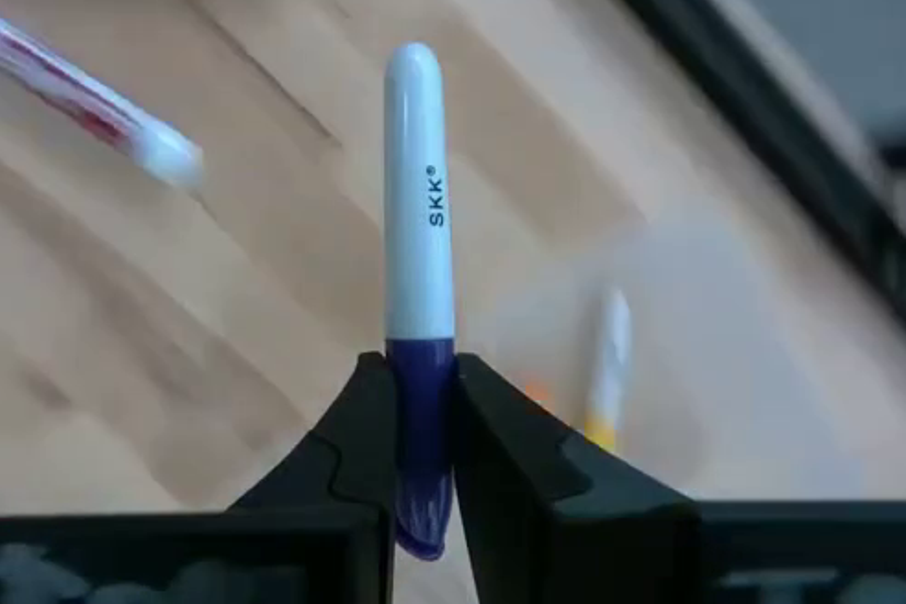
Q: The length of the blue-tipped marker is what?
A: Roughly 3.4in.
Q: Tell me how wide the blue-tipped marker is.
A: Roughly 0.4in.
Q: How far from the camera would you say the blue-tipped marker is?
A: Roughly 3.9in.
